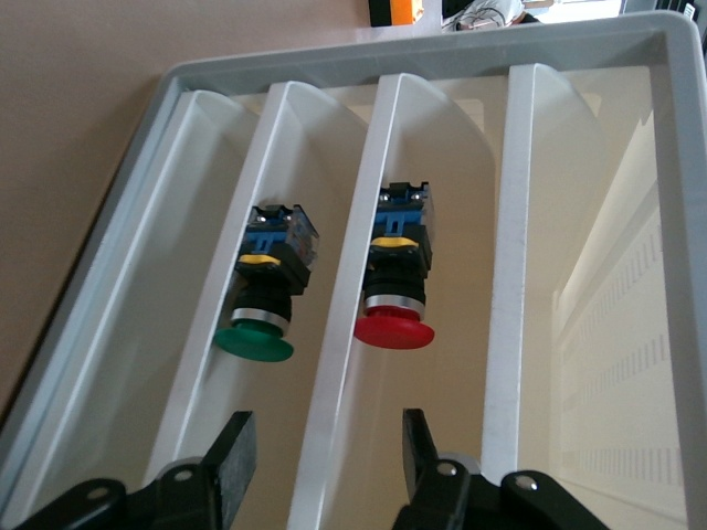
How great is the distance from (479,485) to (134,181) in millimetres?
233

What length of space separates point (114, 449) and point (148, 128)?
0.181m

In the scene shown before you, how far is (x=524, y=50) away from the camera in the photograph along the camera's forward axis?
0.209 metres

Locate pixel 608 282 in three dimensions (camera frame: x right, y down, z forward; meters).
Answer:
(0.169, 0.008, 0.286)

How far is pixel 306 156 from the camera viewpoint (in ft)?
0.890

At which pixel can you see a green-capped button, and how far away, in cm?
(261, 304), 20.5 cm

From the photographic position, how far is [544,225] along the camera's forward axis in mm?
332

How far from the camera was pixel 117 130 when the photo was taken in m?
0.245

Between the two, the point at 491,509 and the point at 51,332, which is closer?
the point at 491,509

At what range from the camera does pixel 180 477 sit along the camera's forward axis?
112 millimetres

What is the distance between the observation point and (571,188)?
0.286 metres

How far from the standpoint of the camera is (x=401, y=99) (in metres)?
0.237

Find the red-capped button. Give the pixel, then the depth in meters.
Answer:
(394,290), 0.192 meters

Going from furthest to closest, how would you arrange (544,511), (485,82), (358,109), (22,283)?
(358,109), (485,82), (22,283), (544,511)

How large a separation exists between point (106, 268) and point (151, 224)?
3.4 cm

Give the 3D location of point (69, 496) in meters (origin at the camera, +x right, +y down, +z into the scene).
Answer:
(-0.071, 0.056, 0.105)

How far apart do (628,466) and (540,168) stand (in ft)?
0.575

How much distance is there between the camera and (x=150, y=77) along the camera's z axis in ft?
0.866

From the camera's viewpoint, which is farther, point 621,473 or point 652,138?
point 621,473
